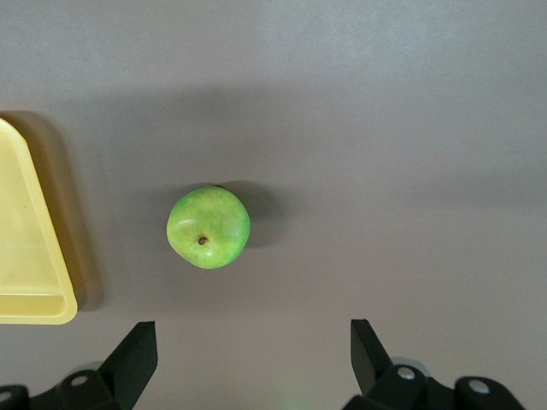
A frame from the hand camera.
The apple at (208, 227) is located 0.155 meters from the end effector's fingertips.
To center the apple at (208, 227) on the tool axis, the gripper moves 0.049 meters left and 0.024 meters up.
